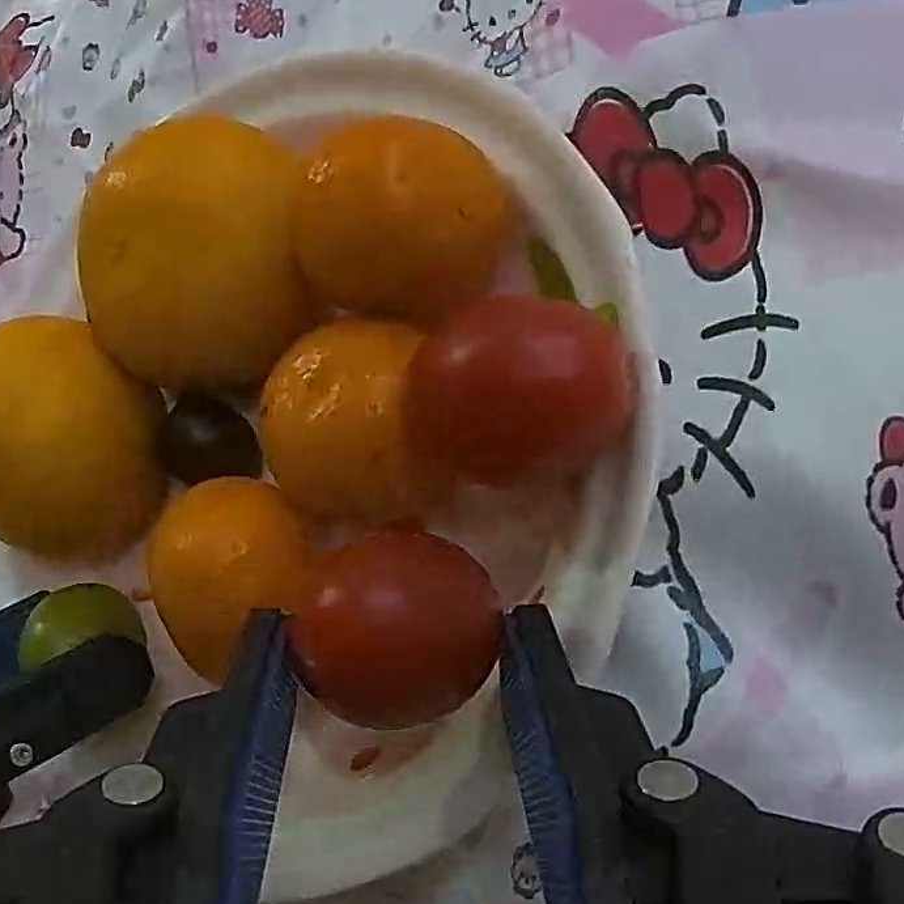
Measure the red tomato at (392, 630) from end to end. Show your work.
Physical size: about 3.1 cm
Endpoints: (298, 666), (495, 591)
Apparent size = sqrt((495 - 298)^2 + (666 - 591)^2) = 211 px
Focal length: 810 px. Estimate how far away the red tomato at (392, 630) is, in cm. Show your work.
Depth = focal length * physical size / apparent size = 810 * 3.1 / 211 = 11.9 cm
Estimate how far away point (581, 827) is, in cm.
7.5
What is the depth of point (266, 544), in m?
0.15
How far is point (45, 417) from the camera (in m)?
0.17
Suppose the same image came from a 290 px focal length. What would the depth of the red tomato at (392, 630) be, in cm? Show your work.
Depth = focal length * physical size / apparent size = 290 * 3.1 / 211 = 4.3 cm
